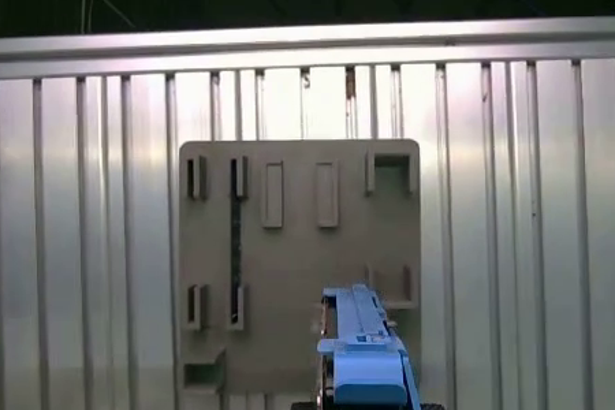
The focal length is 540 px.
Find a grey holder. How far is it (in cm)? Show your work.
Position in the image: (291, 219)
Opposite edges: (298, 140), (300, 390)
Size in pixels = √((300 − 298)² + (390 − 140)²) = 250 px
True size ≈ 21.6 cm
Distance = focal length × true size ÷ size in pixels = 540 × 21.6 ÷ 250 = 46.7 cm
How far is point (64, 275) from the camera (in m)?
0.479
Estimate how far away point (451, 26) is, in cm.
47.7
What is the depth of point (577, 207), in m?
0.475
